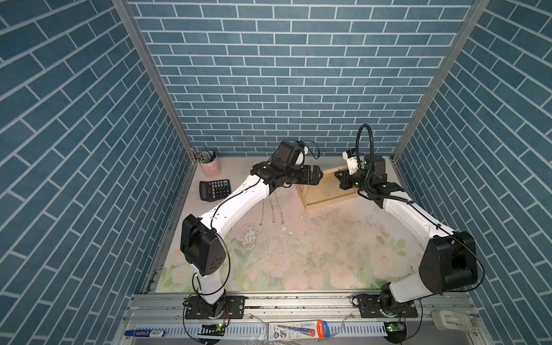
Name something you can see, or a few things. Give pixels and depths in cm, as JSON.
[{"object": "white plastic bracket", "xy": [444, 320], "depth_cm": 69.3}, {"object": "pens in pink cup", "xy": [204, 157], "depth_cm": 98.9}, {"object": "black desk calculator", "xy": [210, 190], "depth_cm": 105.0}, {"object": "aluminium base rail", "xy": [247, 318], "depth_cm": 73.1}, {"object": "pink pen holder cup", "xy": [213, 169], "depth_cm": 107.7}]
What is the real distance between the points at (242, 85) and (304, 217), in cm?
65.8
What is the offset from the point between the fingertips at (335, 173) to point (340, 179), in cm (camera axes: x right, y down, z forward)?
1.3, 2.5, -3.7
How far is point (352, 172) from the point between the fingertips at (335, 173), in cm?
10.3
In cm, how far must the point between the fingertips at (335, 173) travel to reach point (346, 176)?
10.7
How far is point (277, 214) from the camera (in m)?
0.998
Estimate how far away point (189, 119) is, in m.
1.078
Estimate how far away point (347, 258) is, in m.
0.870
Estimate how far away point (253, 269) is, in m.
0.843
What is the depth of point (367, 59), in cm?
85.8
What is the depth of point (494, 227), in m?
0.676
